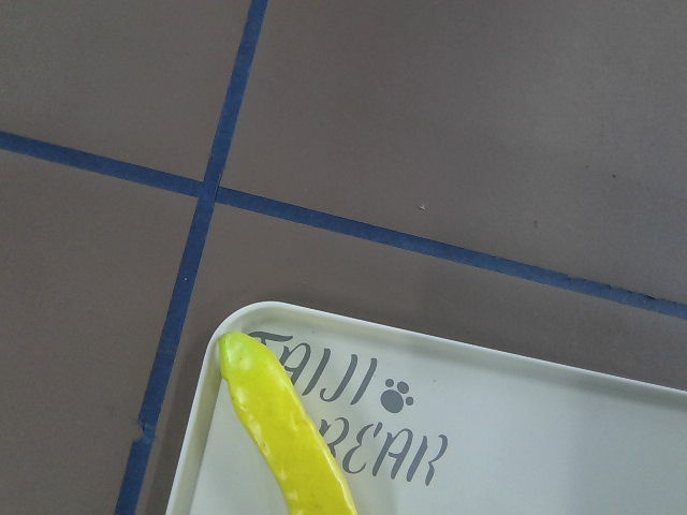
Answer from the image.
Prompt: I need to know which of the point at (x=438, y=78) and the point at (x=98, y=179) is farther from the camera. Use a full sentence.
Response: Seen from the camera, of the point at (x=438, y=78) and the point at (x=98, y=179) the further one is the point at (x=438, y=78).

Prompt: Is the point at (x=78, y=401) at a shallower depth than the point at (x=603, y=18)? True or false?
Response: True.

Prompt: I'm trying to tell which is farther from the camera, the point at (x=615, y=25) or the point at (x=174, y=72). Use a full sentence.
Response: Measured from the camera, the farther of the point at (x=615, y=25) and the point at (x=174, y=72) is the point at (x=615, y=25).

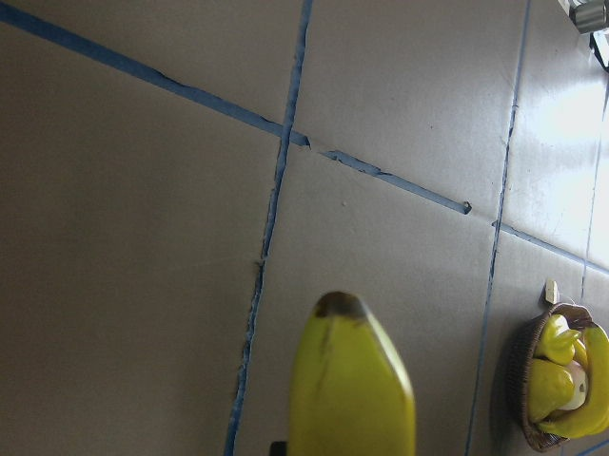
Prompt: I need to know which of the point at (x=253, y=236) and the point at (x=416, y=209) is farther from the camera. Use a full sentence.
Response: Seen from the camera, of the point at (x=253, y=236) and the point at (x=416, y=209) the further one is the point at (x=416, y=209).

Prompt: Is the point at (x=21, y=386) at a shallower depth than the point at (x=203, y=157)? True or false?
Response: True.

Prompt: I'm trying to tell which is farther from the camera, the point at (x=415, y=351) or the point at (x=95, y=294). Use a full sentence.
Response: Measured from the camera, the farther of the point at (x=415, y=351) and the point at (x=95, y=294) is the point at (x=415, y=351).

